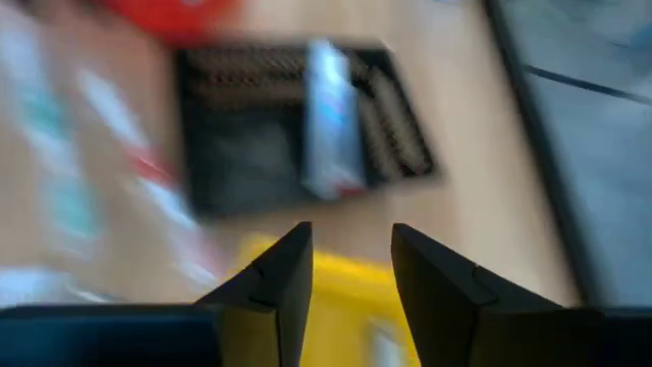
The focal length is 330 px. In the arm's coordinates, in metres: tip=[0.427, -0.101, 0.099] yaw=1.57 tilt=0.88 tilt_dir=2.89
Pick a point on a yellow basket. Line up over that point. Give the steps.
Yellow basket: pixel (336, 307)
Going straight down, the gripper lands at: (290, 291)
Error right in the image ≈ 0.029 m
Error up in the image ≈ -0.008 m
Image right, in the arm's axes = (cos(yaw), sin(yaw)) = (cos(1.57), sin(1.57)) = (0.001, 1.000)
Image up, in the arm's axes = (-sin(yaw), cos(yaw)) = (-1.000, 0.001)
Move = error right * image right + error up * image up = 0.029 * (0.001, 1.000) + (-0.008) * (-1.000, 0.001) = (0.008, 0.029) m
Goal = tip + move = (0.427, -0.101) + (0.008, 0.029) = (0.435, -0.072) m
Length of the move = sqrt(0.008^2 + 0.029^2) = 0.030 m
Already lined up (within 0.02 m)? 0.030 >= 0.02, so no
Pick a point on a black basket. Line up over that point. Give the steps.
Black basket: pixel (296, 122)
Going straight down, the gripper lands at: (290, 291)
Error right in the image ≈ -0.003 m
Error up in the image ≈ 0.125 m
Image right, in the arm's axes = (cos(yaw), sin(yaw)) = (cos(1.57), sin(1.57)) = (0.001, 1.000)
Image up, in the arm's axes = (-sin(yaw), cos(yaw)) = (-1.000, 0.001)
Move = error right * image right + error up * image up = -0.003 * (0.001, 1.000) + 0.125 * (-1.000, 0.001) = (-0.125, -0.003) m
Goal = tip + move = (0.427, -0.101) + (-0.125, -0.003) = (0.302, -0.104) m
Length of the move = sqrt((-0.125)^2 + (-0.003)^2) = 0.125 m
Already lined up (within 0.02 m)? 0.125 >= 0.02, so no
